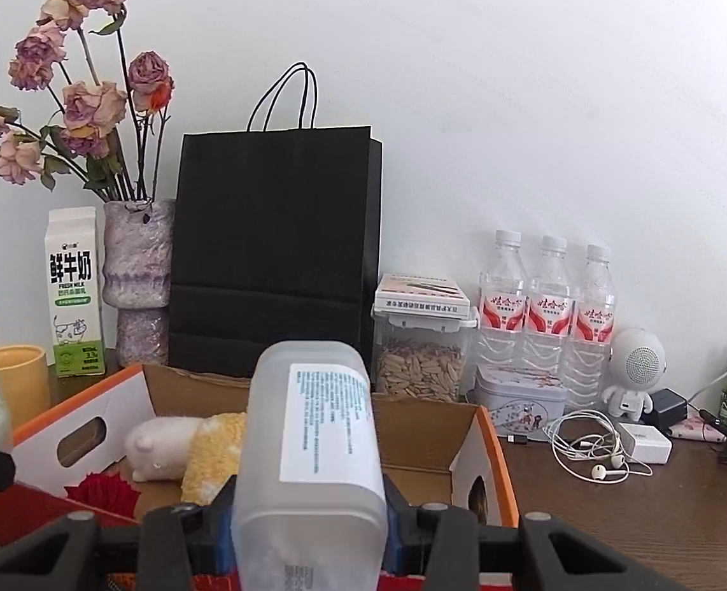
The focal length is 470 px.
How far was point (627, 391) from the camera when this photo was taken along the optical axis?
55.2 cm

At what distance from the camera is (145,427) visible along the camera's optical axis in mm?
340

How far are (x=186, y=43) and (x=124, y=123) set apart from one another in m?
0.17

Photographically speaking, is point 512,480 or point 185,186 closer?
point 512,480

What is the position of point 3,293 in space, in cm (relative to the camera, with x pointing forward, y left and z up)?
(78.1, 74.1, 3.7)

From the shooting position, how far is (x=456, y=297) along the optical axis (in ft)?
1.58

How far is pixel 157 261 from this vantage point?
582mm

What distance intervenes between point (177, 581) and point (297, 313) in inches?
19.56

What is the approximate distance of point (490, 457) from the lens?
0.31 m

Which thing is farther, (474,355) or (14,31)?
(14,31)

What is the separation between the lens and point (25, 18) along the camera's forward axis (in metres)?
0.70

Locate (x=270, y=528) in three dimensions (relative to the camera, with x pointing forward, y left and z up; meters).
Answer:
(0.089, 0.019, -0.048)

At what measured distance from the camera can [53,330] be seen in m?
0.54

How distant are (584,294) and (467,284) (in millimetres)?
157

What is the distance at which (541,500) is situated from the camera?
37.0cm

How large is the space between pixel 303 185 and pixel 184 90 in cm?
30.8

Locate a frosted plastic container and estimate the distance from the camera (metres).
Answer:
(312,469), 0.097 metres

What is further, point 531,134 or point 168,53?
point 168,53
